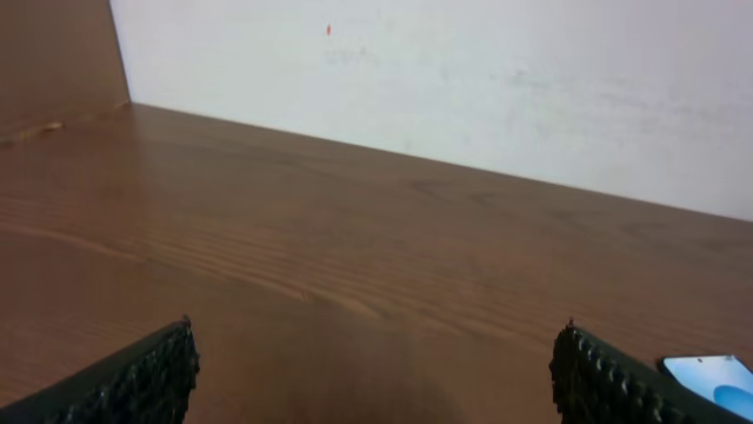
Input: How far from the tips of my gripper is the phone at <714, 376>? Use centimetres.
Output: about 34.8 centimeters
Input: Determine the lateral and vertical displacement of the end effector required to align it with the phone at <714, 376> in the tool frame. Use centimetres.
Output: right by 26.5 centimeters and down by 17.6 centimeters
